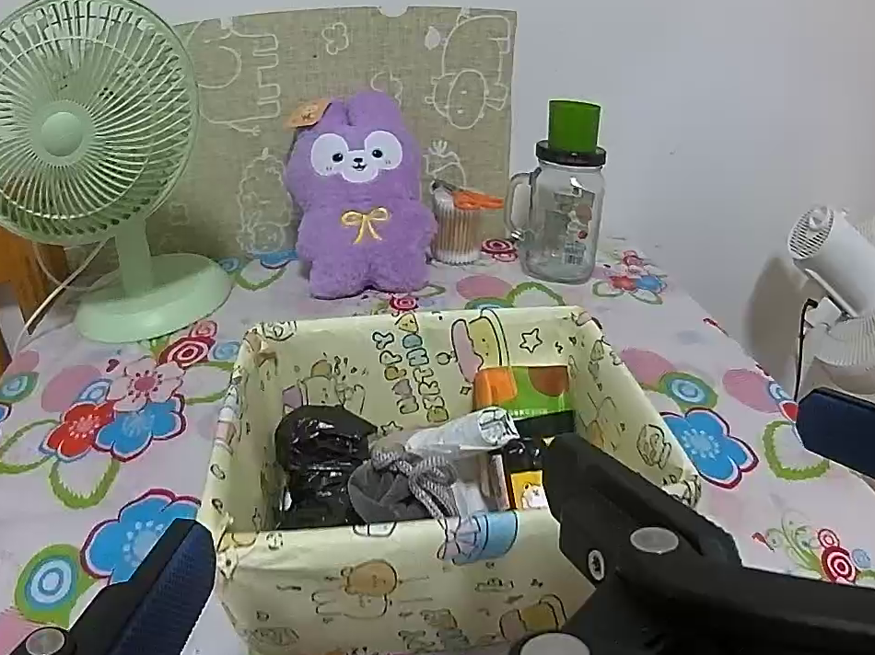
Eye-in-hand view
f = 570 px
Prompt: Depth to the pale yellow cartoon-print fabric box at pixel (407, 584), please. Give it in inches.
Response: approximately 7.8in

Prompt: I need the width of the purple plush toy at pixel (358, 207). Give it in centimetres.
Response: approximately 12.9cm

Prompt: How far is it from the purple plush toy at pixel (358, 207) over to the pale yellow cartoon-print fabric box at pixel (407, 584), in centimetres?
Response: approximately 40.3cm

